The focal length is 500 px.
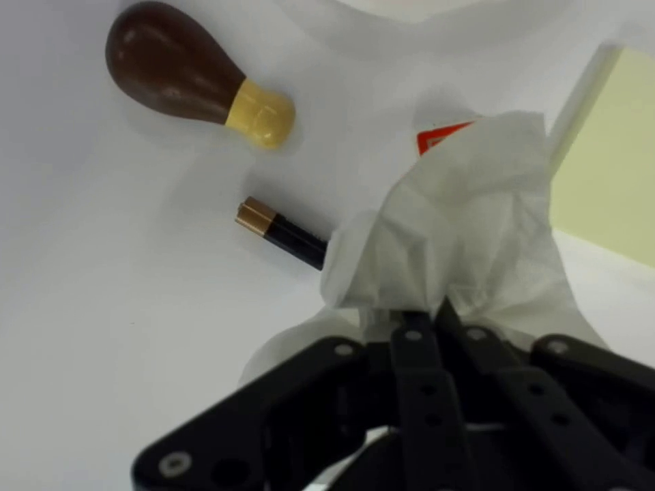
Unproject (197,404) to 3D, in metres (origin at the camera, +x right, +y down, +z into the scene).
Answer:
(-0.074, 0.091, 0.286)

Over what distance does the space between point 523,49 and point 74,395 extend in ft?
0.970

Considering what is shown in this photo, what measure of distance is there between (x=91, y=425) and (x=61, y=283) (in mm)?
93

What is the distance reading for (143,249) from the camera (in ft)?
0.836

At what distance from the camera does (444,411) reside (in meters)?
0.091

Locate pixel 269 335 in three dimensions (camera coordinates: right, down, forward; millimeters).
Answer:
(-31, 48, 266)

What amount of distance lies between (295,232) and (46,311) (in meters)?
0.148

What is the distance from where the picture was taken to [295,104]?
0.736 ft

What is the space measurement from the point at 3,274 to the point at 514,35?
27.6 centimetres

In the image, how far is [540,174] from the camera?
151 millimetres

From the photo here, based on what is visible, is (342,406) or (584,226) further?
(584,226)

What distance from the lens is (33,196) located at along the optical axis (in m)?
0.250

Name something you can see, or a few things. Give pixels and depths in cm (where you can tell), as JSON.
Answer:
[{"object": "small red-edged block", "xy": [434, 137]}, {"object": "crumpled white sheet", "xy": [475, 232], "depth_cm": 14.9}, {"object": "brown bulb-shaped handle", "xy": [179, 64], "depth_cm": 20.6}, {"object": "black battery", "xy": [292, 234], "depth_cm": 23.3}]

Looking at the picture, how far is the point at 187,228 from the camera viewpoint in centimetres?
24.9

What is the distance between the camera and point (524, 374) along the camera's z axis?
103 millimetres

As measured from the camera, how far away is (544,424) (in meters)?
0.088

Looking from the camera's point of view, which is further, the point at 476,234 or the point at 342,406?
the point at 476,234

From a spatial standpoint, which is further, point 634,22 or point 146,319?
point 146,319
